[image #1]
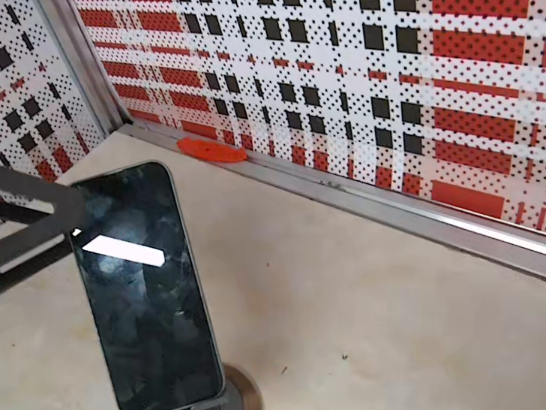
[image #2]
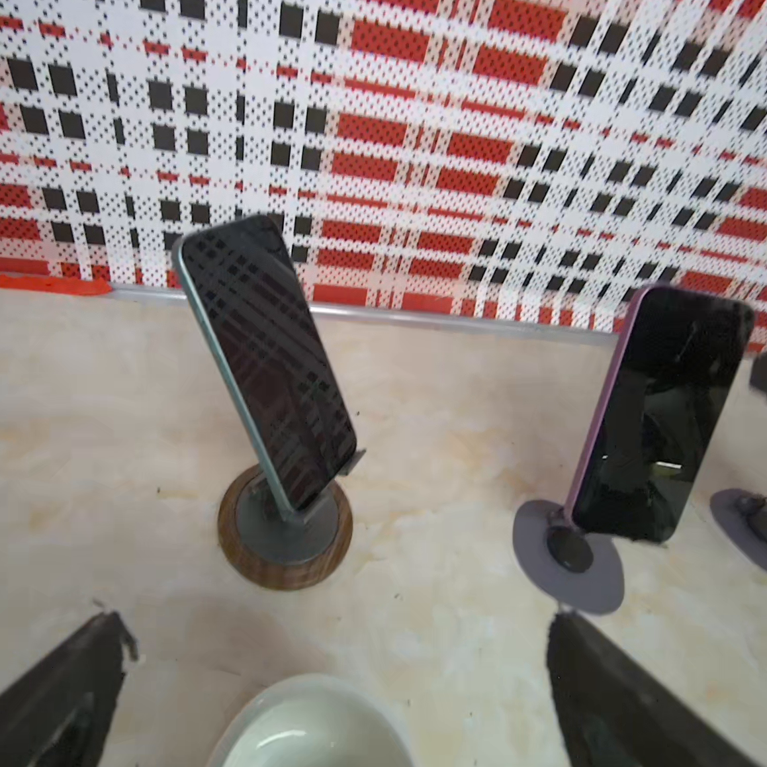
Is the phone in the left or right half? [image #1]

left

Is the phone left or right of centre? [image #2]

right

